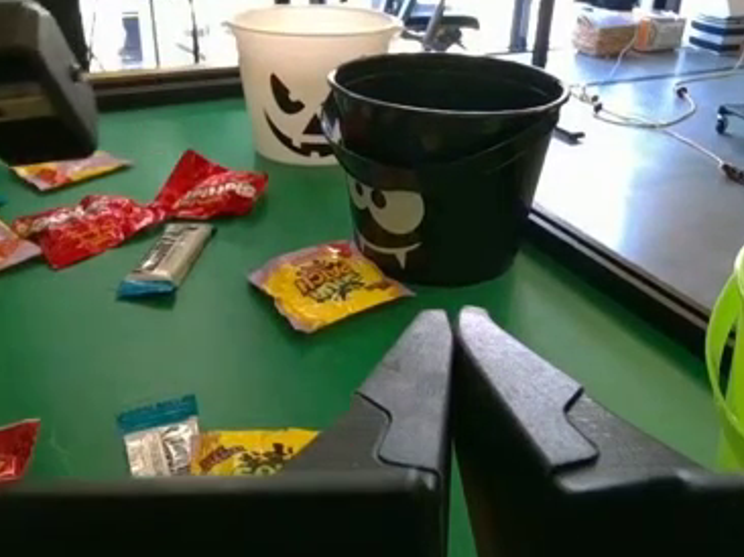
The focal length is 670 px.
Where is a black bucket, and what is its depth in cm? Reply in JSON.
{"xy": [452, 135], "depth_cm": 35.1}
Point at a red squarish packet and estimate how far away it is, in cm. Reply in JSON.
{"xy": [208, 192], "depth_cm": 49.0}
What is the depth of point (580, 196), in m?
2.754
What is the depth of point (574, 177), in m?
2.916
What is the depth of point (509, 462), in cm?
7.2
